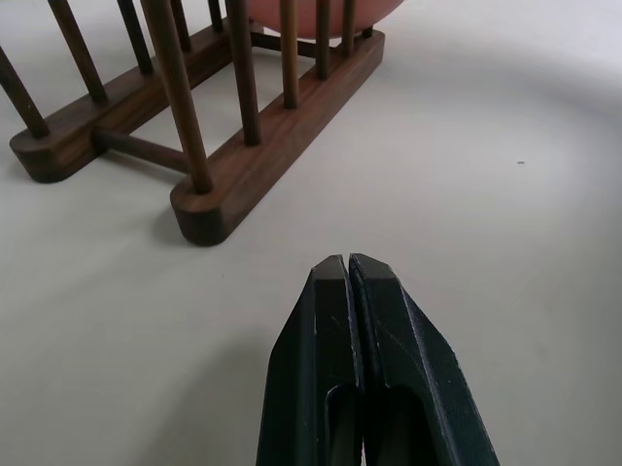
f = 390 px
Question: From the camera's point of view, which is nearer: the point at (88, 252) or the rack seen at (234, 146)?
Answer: the point at (88, 252)

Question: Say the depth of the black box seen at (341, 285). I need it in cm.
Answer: can't see any black box

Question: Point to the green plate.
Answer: not in this picture

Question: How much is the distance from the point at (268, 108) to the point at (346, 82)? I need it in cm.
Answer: about 6.4 centimeters

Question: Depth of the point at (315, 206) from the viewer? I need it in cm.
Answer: about 17.9 centimeters

